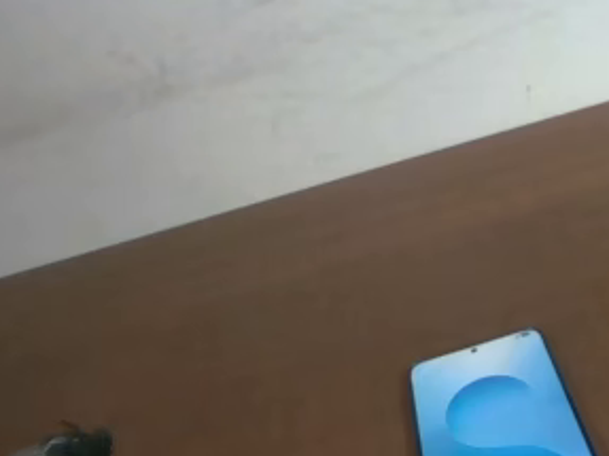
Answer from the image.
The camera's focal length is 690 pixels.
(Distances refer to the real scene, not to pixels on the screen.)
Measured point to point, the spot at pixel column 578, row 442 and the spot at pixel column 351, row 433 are 0.117 meters apart.
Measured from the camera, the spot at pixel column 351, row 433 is 0.356 meters away.
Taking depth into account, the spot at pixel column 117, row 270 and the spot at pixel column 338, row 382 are 0.309 meters apart.
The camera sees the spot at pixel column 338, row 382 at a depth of 0.396 meters.
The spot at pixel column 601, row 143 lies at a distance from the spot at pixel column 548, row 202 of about 0.095 meters.
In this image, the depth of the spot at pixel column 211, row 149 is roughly 0.645 meters.
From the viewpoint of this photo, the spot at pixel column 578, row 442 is 0.292 meters away.
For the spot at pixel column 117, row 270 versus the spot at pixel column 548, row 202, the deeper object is the spot at pixel column 117, row 270.
